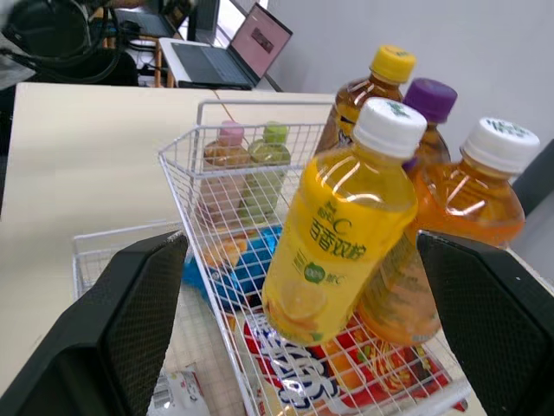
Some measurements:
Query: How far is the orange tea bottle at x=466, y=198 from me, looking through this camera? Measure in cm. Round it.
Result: around 18 centimeters
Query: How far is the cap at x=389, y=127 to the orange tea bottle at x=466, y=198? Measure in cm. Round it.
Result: around 7 centimeters
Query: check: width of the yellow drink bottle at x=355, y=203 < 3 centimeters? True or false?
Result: false
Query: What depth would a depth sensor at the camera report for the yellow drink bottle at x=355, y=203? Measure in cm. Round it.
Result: around 17 centimeters
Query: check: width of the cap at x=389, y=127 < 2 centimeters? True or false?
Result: false
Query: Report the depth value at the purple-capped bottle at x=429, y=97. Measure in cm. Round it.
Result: around 22 centimeters
